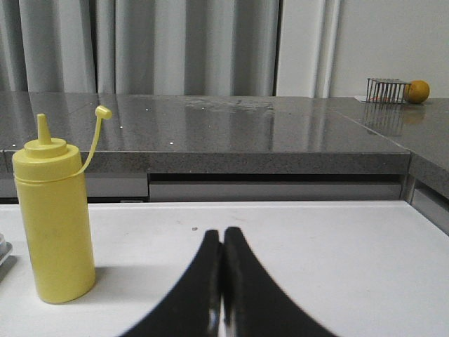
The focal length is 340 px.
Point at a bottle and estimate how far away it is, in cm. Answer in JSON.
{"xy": [49, 172], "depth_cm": 32.5}
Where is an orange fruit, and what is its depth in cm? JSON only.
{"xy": [417, 91], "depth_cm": 110.4}
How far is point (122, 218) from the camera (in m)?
0.554
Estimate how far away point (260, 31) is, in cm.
114.9
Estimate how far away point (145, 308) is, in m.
0.371
